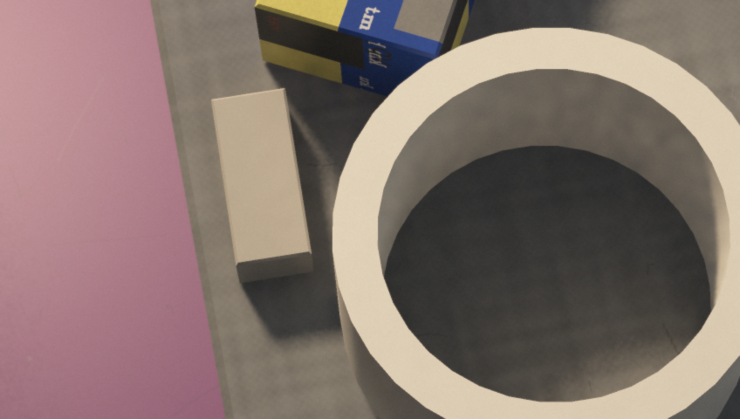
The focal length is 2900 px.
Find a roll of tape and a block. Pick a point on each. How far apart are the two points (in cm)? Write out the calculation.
Roll of tape: pixel (521, 110), depth ~ 65.9 cm
Block: pixel (262, 185), depth ~ 66.5 cm
Gap in the image plane ~ 6.2 cm
Depth gap = 66.5 - 65.9 = 0.6 cm
Distance = sqrt(gap in the image plane**2 + depth gap**2) = sqrt(6.2**2 + 0.6**2) = 6.2 cm
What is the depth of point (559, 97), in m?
0.652
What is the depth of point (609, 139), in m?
0.669
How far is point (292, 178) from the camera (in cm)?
66.6
